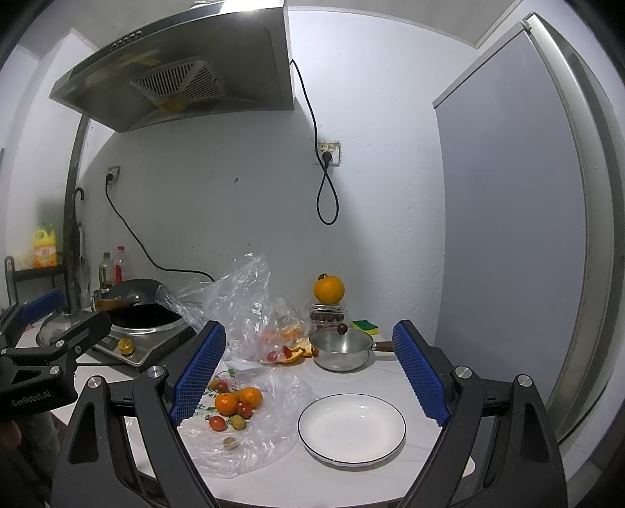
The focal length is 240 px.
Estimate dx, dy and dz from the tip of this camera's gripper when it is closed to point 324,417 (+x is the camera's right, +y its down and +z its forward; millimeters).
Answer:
(29, 254, 233)

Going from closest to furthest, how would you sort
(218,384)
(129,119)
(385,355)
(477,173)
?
1. (218,384)
2. (477,173)
3. (385,355)
4. (129,119)

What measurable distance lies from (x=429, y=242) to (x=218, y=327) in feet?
2.944

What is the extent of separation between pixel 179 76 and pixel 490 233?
3.337 ft

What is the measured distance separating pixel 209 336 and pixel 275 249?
75.2 centimetres

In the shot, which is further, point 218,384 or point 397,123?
point 397,123

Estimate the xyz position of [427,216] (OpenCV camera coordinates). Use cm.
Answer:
(45.8, -15.1, 83.7)

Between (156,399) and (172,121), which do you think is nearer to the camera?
(156,399)

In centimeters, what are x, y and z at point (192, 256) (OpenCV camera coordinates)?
(-44.4, 0.3, 84.9)

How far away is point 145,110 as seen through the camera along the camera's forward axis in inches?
28.97

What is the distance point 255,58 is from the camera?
1.636 ft

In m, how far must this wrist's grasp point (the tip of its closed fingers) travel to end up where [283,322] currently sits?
0.579

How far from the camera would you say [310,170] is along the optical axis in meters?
0.829

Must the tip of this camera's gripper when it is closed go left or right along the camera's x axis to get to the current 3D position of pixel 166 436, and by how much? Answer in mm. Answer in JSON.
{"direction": "left", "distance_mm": 40}

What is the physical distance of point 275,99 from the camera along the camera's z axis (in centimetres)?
73.9

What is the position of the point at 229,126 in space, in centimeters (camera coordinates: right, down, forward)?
(-31.3, -51.3, 81.8)

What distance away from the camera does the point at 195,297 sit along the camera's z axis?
687mm

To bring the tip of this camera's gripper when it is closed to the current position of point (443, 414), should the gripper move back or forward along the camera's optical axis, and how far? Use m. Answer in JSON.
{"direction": "back", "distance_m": 0.070}

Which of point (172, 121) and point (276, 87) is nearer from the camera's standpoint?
point (276, 87)

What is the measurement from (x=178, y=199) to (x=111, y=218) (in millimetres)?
406

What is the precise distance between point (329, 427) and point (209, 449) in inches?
8.10

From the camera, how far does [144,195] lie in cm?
83.4

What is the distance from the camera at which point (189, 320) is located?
0.600 metres

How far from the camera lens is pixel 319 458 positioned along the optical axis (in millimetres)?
269

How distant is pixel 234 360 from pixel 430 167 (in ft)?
3.076

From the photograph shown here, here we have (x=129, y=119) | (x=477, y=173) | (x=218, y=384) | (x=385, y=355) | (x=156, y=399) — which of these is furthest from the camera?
(x=129, y=119)

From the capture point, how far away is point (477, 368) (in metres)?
0.445
